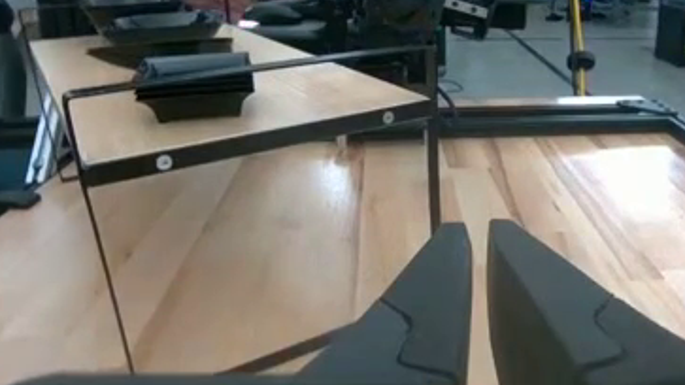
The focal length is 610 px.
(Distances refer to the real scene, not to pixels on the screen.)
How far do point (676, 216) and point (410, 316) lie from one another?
547 millimetres

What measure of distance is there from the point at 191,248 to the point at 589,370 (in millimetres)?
493

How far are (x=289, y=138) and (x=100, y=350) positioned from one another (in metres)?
0.191

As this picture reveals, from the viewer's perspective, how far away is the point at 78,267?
0.514 metres

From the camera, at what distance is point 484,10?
1.897 feet

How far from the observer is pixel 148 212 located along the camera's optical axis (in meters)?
0.603

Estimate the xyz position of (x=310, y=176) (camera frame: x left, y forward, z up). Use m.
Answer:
(0.032, 0.661, 0.018)

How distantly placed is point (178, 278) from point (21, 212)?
0.229 meters

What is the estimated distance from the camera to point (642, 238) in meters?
0.496

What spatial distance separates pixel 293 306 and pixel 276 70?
174 millimetres

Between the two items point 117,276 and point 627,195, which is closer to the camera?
point 117,276

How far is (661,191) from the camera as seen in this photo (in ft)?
1.890

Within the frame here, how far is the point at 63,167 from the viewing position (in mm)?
727

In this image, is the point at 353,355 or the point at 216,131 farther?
the point at 216,131

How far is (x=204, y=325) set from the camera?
43.0 centimetres

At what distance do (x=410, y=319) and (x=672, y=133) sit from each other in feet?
2.552

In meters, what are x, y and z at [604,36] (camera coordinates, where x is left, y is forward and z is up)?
(-2.368, 5.170, 1.403)

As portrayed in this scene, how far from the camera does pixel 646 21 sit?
16.403ft

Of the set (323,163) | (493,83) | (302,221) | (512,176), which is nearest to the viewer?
(302,221)

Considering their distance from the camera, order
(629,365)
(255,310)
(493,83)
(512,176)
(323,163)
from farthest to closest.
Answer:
(493,83), (323,163), (512,176), (255,310), (629,365)

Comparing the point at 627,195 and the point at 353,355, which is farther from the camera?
the point at 627,195

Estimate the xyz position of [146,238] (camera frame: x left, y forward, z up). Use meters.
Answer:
(0.165, 0.554, -0.038)

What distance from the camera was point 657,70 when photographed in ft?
14.555
